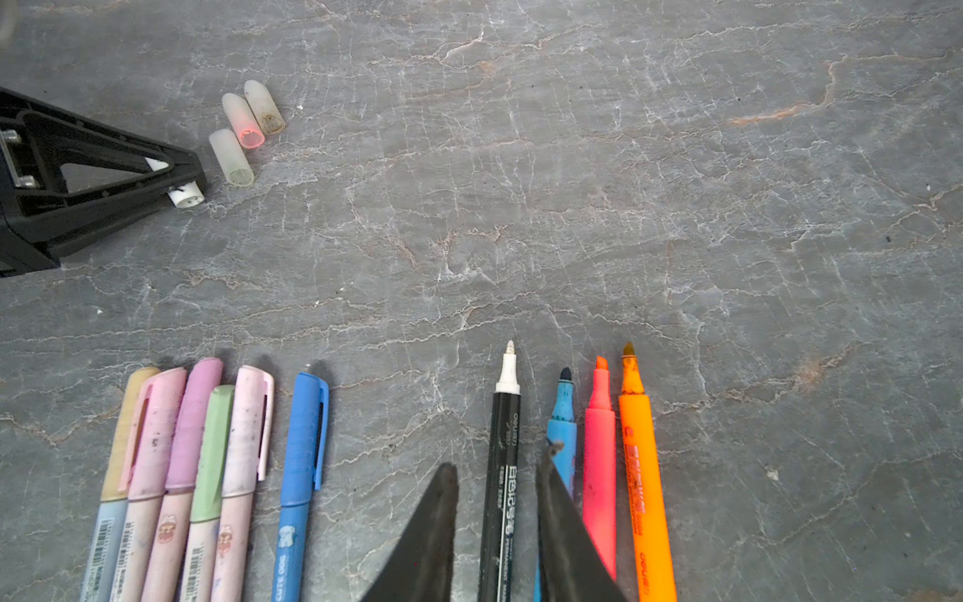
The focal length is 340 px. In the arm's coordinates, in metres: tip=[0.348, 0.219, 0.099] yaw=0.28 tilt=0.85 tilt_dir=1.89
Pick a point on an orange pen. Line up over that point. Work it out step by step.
Orange pen: pixel (647, 506)
Spot straight below the gripper: (496, 467)
Gap right in the image ≈ 0.070 m
Gap up in the image ≈ -0.015 m
Image right, in the arm's axes = (cos(yaw), sin(yaw)) = (cos(0.28), sin(0.28)) = (0.961, 0.276)
Image up, in the arm's axes = (-sin(yaw), cos(yaw)) = (-0.276, 0.961)
Move = gap right × image right + gap up × image up = 0.070 × (0.961, 0.276) + (-0.015) × (-0.276, 0.961) = (0.071, 0.005) m
Goal = tip + move = (0.348, 0.219) + (0.071, 0.005) = (0.419, 0.224) m
Length of the move = √(0.071² + 0.005²) = 0.071 m
Lined up before the move (within 0.02 m)? 0.071 ≥ 0.02, so no
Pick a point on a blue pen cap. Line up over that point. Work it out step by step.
Blue pen cap: pixel (309, 402)
Spot straight below the gripper: (496, 467)
Gap right in the image ≈ -0.097 m
Gap up in the image ≈ 0.027 m
Image right, in the arm's axes = (cos(yaw), sin(yaw)) = (cos(0.28), sin(0.28)) = (0.961, 0.276)
Image up, in the arm's axes = (-sin(yaw), cos(yaw)) = (-0.276, 0.961)
Move = gap right × image right + gap up × image up = -0.097 × (0.961, 0.276) + 0.027 × (-0.276, 0.961) = (-0.101, -0.001) m
Goal = tip + move = (0.348, 0.219) + (-0.101, -0.001) = (0.247, 0.218) m
Length of the move = √((-0.101)² + (-0.001)²) = 0.101 m
Lined up before the move (within 0.02 m)? 0.101 ≥ 0.02, so no
